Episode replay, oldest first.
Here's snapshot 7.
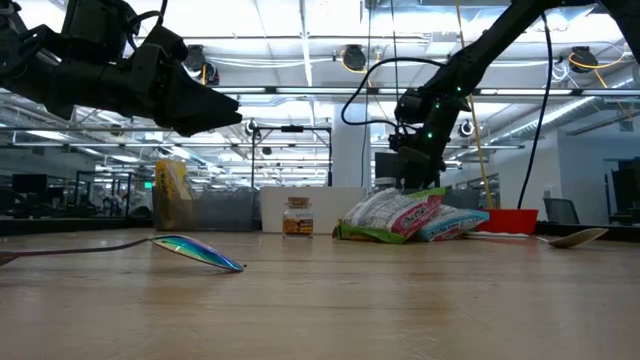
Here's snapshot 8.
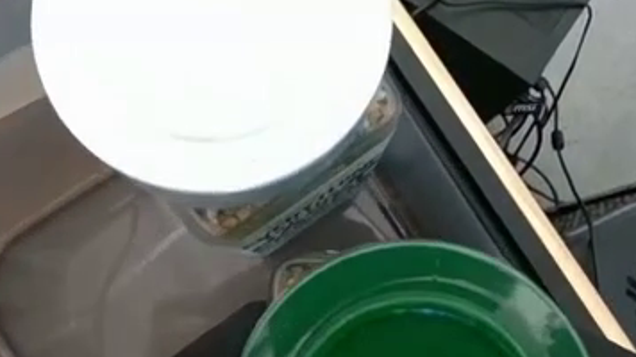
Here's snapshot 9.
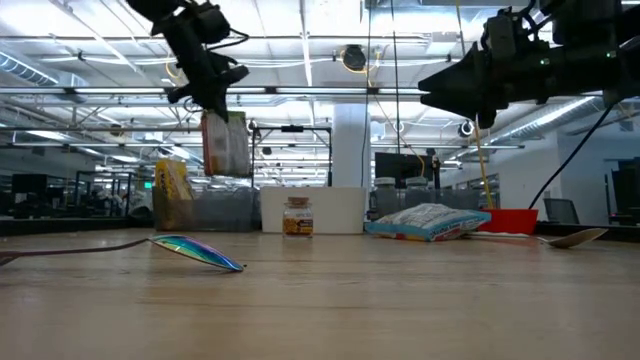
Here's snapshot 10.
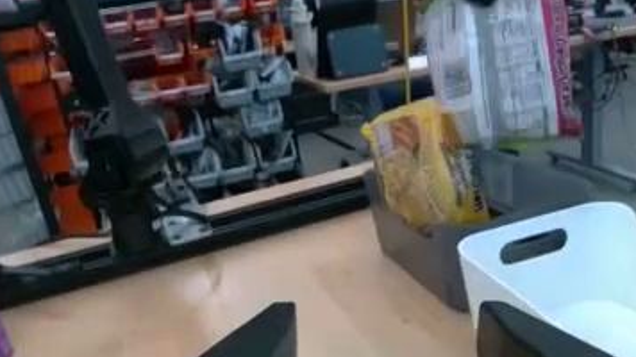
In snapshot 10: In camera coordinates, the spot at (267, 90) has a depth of 225.6 cm.
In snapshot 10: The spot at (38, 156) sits 251.6 cm from the camera.
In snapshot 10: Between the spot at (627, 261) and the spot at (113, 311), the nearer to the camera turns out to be the spot at (627, 261).
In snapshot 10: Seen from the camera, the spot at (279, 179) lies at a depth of 238.8 cm.
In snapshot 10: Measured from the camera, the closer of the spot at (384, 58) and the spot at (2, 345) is the spot at (2, 345).
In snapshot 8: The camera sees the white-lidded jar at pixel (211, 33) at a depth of 6.9 cm.
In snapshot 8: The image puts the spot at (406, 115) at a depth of 16.8 cm.
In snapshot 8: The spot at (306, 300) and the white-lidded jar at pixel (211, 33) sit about 3.3 cm from each other.
